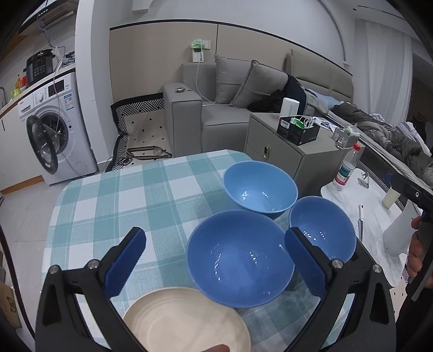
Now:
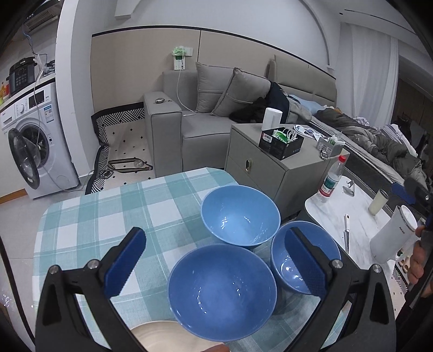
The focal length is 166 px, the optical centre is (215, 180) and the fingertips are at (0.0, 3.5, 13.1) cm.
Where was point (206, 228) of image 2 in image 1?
[228, 196]
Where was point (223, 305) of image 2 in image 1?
[239, 273]
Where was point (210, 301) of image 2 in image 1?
[226, 269]
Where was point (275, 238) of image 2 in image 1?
[294, 209]
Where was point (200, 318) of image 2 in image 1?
[215, 283]
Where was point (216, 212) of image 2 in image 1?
[237, 186]
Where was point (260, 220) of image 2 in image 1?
[278, 196]
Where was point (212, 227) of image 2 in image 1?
[233, 195]
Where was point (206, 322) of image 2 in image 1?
[220, 287]
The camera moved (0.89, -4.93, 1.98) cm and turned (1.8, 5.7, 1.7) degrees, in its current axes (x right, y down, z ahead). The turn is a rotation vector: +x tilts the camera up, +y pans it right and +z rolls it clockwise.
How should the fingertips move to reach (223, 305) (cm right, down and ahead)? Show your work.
In image 1: (239, 273)
Lens distortion: too large to triangulate
Estimated depth ≈ 24.0 cm
Right of the camera ≈ 1.6 cm
Down from the camera ≈ 22.9 cm
Offset = (right, down, depth) - fingertips = (1.6, 22.9, 24.0) - (0.0, 3.5, 13.1) = (1.6, 19.4, 10.9) cm
Between the fingers? no
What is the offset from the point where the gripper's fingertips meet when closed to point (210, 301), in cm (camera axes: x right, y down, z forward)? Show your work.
In image 1: (226, 269)
Lens distortion: too large to triangulate
Estimated depth ≈ 24.4 cm
Right of the camera ≈ -0.8 cm
Down from the camera ≈ 22.1 cm
Offset = (right, down, depth) - fingertips = (-0.8, 22.1, 24.4) - (0.0, 3.5, 13.1) = (-0.8, 18.6, 11.3) cm
Between the fingers? no
